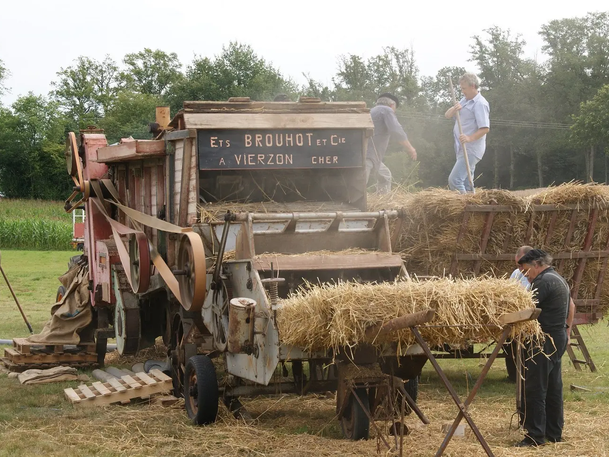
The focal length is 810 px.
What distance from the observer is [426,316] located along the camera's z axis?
17.8ft

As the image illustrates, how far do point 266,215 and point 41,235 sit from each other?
95.0 ft

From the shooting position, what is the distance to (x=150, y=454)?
6.85 metres

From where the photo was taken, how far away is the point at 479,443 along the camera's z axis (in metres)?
7.09

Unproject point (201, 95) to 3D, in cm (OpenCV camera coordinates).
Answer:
(-759, -980, 6015)

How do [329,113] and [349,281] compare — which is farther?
[329,113]

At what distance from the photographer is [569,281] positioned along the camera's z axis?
921 centimetres

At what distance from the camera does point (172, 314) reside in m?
9.67

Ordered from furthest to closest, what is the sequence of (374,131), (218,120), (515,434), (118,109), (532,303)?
(118,109) → (374,131) → (218,120) → (515,434) → (532,303)

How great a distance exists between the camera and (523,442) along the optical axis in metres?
6.96

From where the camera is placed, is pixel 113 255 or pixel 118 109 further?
pixel 118 109

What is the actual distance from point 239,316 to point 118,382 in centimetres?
306

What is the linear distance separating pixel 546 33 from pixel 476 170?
51.3 feet

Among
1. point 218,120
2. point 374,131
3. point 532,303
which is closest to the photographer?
point 532,303

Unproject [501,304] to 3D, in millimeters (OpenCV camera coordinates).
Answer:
(1472, 566, 6035)

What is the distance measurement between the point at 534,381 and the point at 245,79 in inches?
2289

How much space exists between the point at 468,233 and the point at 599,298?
201 centimetres

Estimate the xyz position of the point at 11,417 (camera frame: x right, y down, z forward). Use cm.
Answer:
(-294, 189, 822)

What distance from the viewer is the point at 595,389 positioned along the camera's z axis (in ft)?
30.3

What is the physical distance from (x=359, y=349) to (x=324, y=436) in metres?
1.31

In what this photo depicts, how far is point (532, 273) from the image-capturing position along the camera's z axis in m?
7.16

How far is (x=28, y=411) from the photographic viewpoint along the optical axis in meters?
8.57

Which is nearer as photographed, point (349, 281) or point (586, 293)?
point (349, 281)
